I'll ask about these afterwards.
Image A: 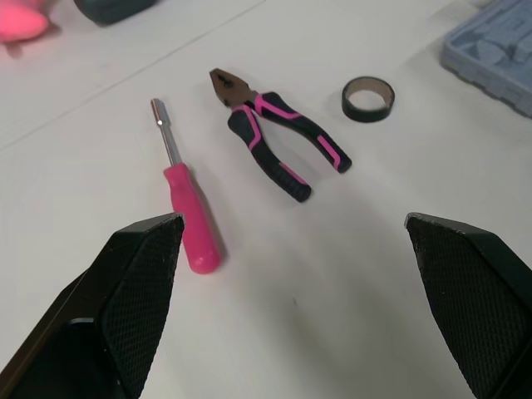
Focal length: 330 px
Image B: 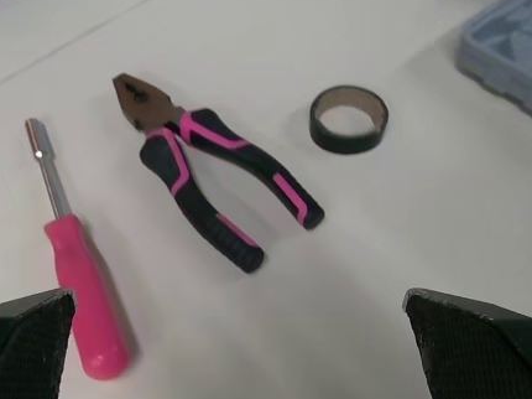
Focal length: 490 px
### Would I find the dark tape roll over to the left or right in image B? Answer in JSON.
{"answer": "right"}

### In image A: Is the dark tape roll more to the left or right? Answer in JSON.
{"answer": "right"}

